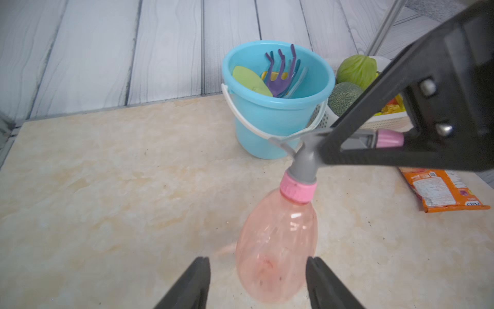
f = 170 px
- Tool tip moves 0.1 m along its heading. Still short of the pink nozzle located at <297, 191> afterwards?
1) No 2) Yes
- 1
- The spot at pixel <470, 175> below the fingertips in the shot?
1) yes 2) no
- 2
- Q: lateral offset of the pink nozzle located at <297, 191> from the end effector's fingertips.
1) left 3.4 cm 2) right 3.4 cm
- 2
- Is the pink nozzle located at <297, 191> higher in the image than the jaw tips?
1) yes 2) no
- 1
